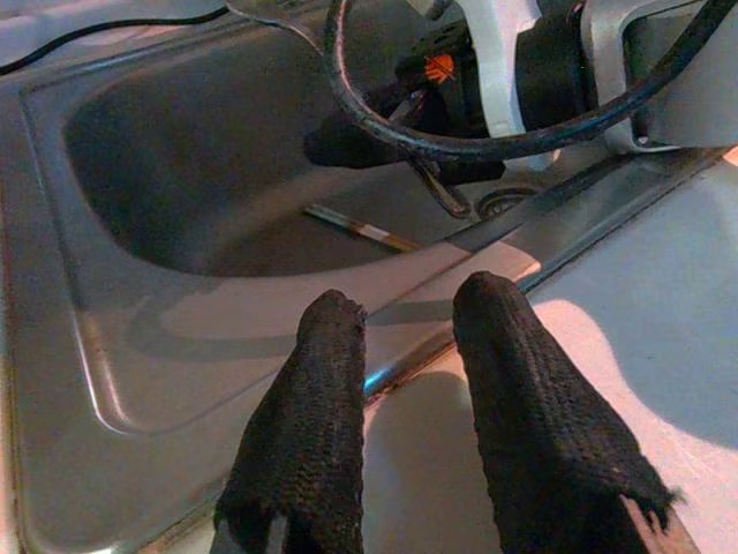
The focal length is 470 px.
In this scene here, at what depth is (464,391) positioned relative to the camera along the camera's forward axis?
0.112 m

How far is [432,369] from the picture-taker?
0.117 metres

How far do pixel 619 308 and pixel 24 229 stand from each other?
8.31 inches

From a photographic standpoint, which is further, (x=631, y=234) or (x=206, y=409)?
(x=631, y=234)

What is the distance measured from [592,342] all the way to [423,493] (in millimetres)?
63

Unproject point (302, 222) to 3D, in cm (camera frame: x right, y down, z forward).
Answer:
(-7.0, -5.6, 46.4)

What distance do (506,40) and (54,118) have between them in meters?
0.270

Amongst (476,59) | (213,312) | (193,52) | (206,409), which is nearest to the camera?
(206,409)

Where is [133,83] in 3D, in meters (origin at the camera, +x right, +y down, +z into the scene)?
(-0.181, -0.147, 0.350)

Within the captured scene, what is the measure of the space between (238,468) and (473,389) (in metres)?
0.042

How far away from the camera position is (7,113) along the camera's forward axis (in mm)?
273

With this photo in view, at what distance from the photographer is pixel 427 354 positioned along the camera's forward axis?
0.116 meters

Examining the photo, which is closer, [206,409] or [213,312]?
[206,409]

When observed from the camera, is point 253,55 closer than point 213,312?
No

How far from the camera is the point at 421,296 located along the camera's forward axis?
129 mm

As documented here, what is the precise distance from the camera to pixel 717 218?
0.157 metres

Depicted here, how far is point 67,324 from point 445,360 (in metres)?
0.107

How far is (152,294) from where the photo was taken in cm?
14.1

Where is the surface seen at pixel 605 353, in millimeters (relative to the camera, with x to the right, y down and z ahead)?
(61, 20, 122)

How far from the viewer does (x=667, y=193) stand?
16.6cm

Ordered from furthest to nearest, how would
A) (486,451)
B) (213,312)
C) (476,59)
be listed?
(476,59) > (213,312) > (486,451)

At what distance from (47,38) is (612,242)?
18.19 inches

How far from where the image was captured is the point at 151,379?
4.52 inches
